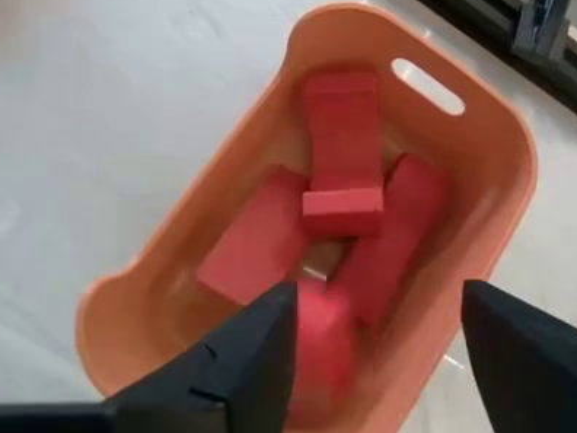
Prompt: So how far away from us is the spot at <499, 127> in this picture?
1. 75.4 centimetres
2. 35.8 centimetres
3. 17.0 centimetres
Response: 3

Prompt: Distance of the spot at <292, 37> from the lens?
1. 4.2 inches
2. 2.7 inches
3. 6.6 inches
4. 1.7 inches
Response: 3

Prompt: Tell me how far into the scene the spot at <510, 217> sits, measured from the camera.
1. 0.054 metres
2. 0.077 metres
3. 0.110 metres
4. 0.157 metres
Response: 4

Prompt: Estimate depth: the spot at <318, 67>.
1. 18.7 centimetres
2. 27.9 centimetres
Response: 1

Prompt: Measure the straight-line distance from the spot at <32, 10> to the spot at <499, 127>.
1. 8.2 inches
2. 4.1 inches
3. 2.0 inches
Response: 1

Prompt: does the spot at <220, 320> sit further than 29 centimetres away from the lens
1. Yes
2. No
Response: 2

